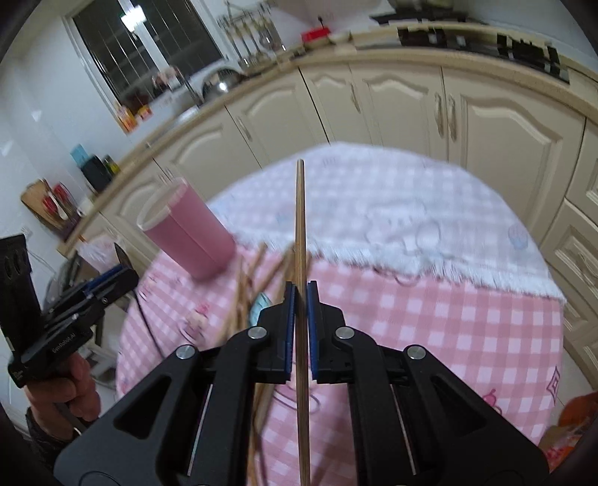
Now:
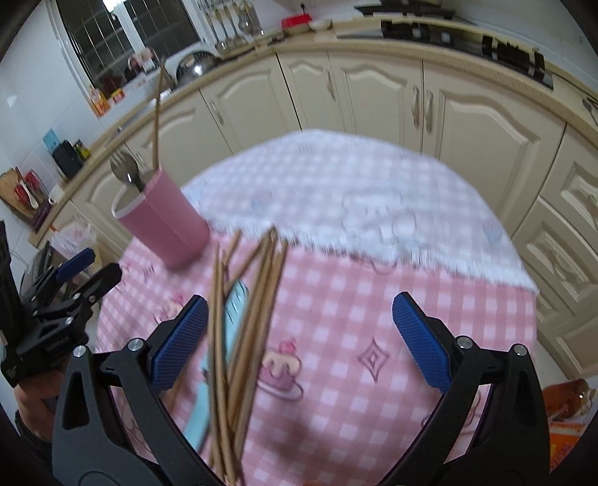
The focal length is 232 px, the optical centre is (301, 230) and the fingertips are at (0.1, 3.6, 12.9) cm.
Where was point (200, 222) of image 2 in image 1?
[226, 236]
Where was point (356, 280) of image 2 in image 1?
[379, 293]
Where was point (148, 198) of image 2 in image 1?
[174, 212]
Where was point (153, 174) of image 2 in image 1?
[178, 188]
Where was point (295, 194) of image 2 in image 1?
[319, 208]
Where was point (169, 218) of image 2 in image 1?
[195, 232]
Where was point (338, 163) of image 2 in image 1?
[362, 175]
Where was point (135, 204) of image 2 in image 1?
[161, 217]
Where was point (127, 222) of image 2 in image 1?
[153, 234]
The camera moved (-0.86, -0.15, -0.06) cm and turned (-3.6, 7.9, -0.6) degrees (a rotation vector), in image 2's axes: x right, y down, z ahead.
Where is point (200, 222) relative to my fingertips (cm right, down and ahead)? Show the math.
Match in image 1: (226, 236)
Lens distortion: too large to triangulate
Depth by eye ~ 27.0 cm
Right of the camera ~ -12.5 cm
Down from the camera ~ -1.0 cm
Offset = (right, down, depth) - fingertips = (-12.5, -1.0, 27.0) - (0.1, 3.6, 12.9) = (-12.6, -4.6, 14.1) cm
If I closed now, would that point be between the fingertips? no
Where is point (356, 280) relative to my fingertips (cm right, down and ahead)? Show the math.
Match in image 1: (379, 293)
Lens distortion: too large to triangulate
Depth by eye ~ 19.6 cm
Right of the camera ~ 4.9 cm
Down from the camera ~ 4.4 cm
Offset = (right, down, depth) - fingertips = (4.9, 4.4, 19.6) - (0.1, 3.6, 12.9) = (4.8, 0.8, 6.7) cm
If I closed now, would that point be between the fingertips? no
